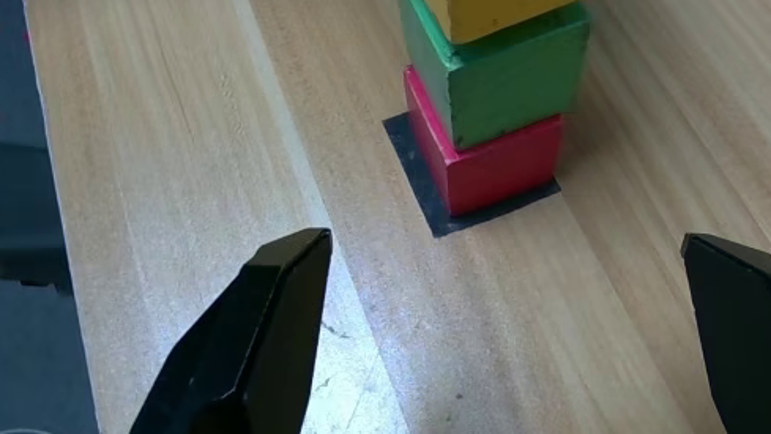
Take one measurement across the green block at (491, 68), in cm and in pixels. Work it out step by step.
True size ≈ 5.1 cm
Edges: (409, 50), (577, 87)
Size in the image = √((577 − 409)² + (87 − 50)²) = 172 px
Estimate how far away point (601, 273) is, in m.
0.21
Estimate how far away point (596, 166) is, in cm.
22.7
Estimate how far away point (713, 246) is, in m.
0.12
